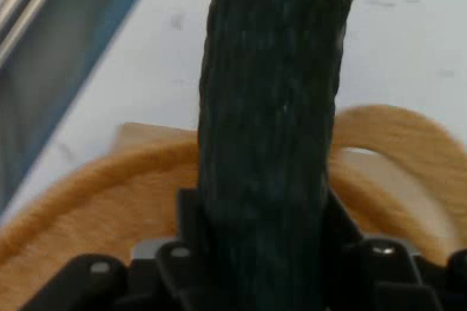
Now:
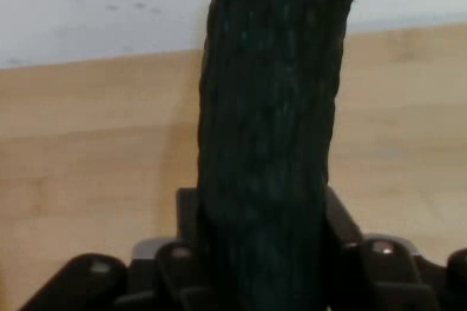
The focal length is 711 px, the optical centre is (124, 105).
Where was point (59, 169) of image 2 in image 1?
out of view
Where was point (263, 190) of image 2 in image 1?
moved
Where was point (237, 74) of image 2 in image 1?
moved
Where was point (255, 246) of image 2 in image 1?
moved
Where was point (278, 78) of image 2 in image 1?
moved
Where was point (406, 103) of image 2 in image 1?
out of view
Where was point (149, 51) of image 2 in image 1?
out of view
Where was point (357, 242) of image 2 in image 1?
on the gripper
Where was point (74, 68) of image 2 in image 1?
out of view
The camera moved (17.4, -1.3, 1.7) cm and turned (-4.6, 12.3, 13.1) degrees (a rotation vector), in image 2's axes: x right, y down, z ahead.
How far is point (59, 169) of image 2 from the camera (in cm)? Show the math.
Same point in image 1: out of view, so can't triangulate
Estimated depth: about 40.5 cm
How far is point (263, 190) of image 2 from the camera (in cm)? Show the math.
Same point in image 1: it moved, so can't triangulate
Estimated depth: about 15.1 cm
